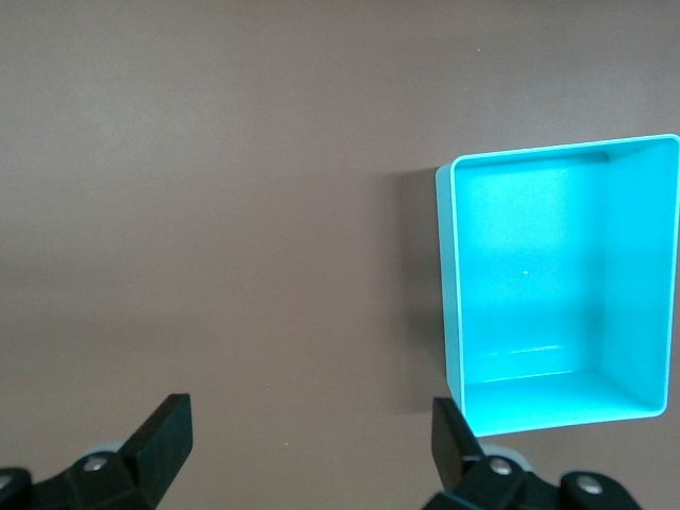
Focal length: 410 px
> Tell me how far into the scene the point at (x=41, y=141) sits, measured from the camera. Tell me briefly.
Maybe 49.2 cm.
> Checking: how far is the turquoise bin at (x=638, y=384) from my camera right now? Tell me briefly.
Maybe 48.8 cm.
> Say which is nearer to the lens: the point at (x=164, y=486) or the point at (x=381, y=300). Tell me briefly.
The point at (x=164, y=486) is in front.
> From the turquoise bin at (x=638, y=384), how far is the point at (x=576, y=374)? Tell me briefly.
My estimate is 7.7 cm.
> In this picture, how far from the camera is the point at (x=576, y=374)? Tell me briefly.
Around 55.6 cm.
> I want to know how far the point at (x=272, y=120) is from the camera. Tell me briefly.
Close to 49.5 cm.
> Where along the depth axis is the point at (x=289, y=125), counting from the camera? Tell me briefly.
Roughly 49.7 cm from the viewpoint.
> Say whether the point at (x=500, y=61) is located less than 20 cm from the camera that shot this.
No
